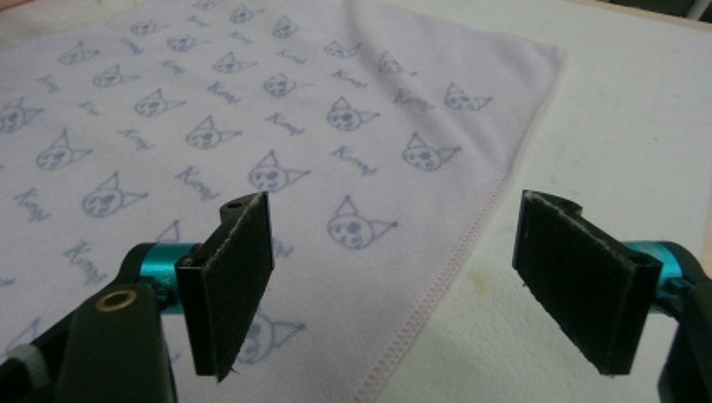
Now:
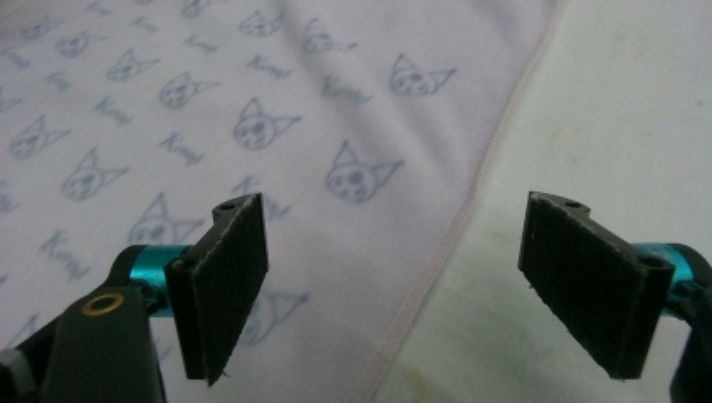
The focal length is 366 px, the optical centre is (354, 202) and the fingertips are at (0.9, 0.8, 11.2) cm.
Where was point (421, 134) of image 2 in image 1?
[471, 134]
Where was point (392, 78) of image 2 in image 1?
[446, 97]
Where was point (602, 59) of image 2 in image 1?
[592, 105]
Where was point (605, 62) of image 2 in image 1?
[594, 107]
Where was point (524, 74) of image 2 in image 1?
[540, 107]
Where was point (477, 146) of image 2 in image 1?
[511, 146]
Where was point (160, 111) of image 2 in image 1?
[265, 96]
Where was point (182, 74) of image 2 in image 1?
[279, 74]
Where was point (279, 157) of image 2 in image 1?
[365, 138]
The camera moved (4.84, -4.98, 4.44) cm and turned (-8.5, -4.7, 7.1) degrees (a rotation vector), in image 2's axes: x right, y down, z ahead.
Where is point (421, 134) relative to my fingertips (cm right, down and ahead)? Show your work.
Same point in image 1: (471, 134)
Lens distortion: small
Corrected for the turn = (471, 134) rotated by (8.5, 4.7, -7.1) degrees = (497, 56)
Disparity in y = 56 - 134 = -78 px
Pixels from centre = 56 - 202 = -146 px
Depth = (focal length * move down - pixels from centre * move ahead) / disparity = (366 * (-4.98) - (-146) * 4.44) / (-78) = (-1822.68 - (-648.24)) / (-78) = -1174.44 / (-78) = 15.1 cm
Right of the camera = (x - centre x) * depth / focal length = (421 - 354) * 15.1 / 366 = 2.8 cm
Down from the camera = (y - centre y) * depth / focal length = (134 - 202) * 15.1 / 366 = -2.8 cm
Offset = (right, down, depth) - fingertips = (2.8, -2.8, 15.1) - (0.9, 0.8, 11.2) = (1.9, -3.6, 3.9) cm
Would closing now pinch that exact spot? no
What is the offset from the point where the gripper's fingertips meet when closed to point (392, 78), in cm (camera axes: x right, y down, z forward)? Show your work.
Same point in image 1: (446, 97)
Lens distortion: small
Corrected for the turn = (446, 97) rotated by (8.5, 4.7, -7.1) degrees = (467, 18)
Disparity in x = 467 - 392 = 75 px
Pixels from centre = 467 - 354 = 113 px
Depth = (focal length * move right - pixels from centre * move ahead) / disparity = (366 * 4.84 - 113 * 4.44) / 75 = (1771.44 - 501.72) / 75 = 1269.72 / 75 = 16.9 cm
Right of the camera = (x - centre x) * depth / focal length = (392 - 354) * 16.9 / 366 = 1.8 cm
Down from the camera = (y - centre y) * depth / focal length = (78 - 202) * 16.9 / 366 = -5.7 cm
Offset = (right, down, depth) - fingertips = (1.8, -5.7, 16.9) - (0.9, 0.8, 11.2) = (0.9, -6.5, 5.7) cm
Would closing now pinch that exact spot? no
